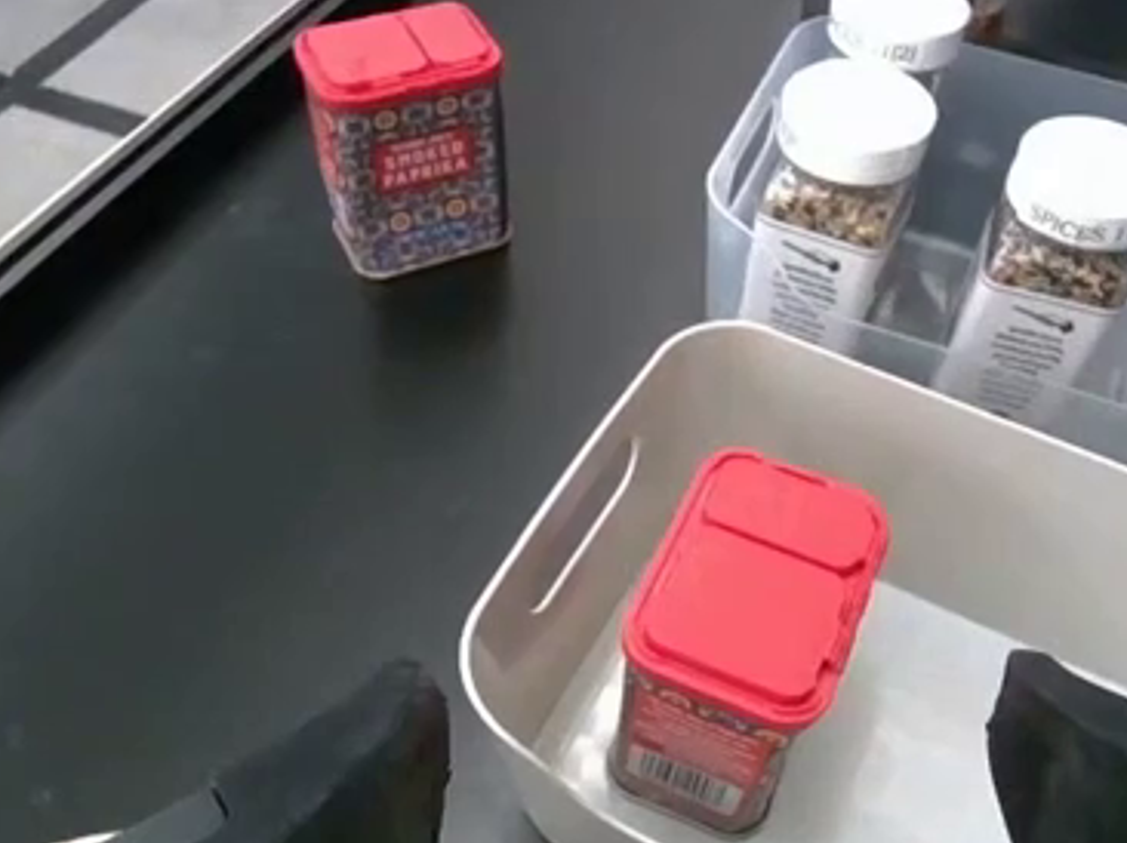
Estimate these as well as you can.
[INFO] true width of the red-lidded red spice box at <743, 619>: 5 centimetres.
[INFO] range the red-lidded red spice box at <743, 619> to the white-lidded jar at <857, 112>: 16 centimetres.
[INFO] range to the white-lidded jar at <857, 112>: 29 centimetres.
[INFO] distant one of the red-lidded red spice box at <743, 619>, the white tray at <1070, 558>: The white tray.
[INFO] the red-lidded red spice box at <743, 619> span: 10 centimetres.
